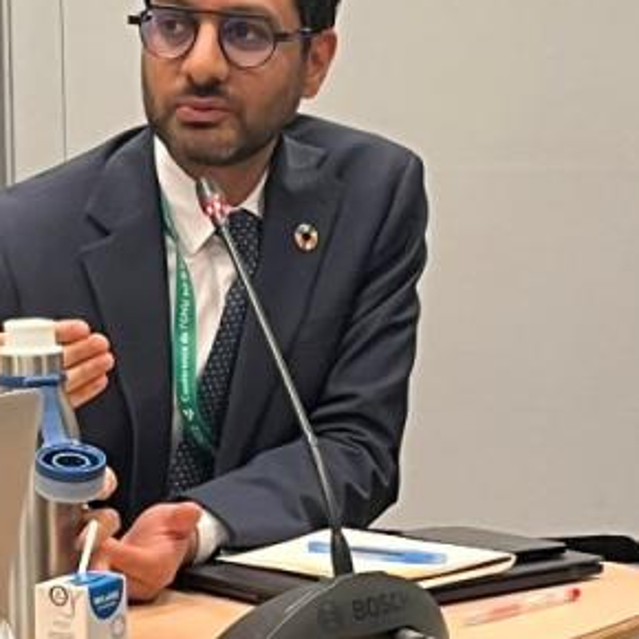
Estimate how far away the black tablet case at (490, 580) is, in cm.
188.7
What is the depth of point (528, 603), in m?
1.827
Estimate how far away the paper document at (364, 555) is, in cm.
189.6
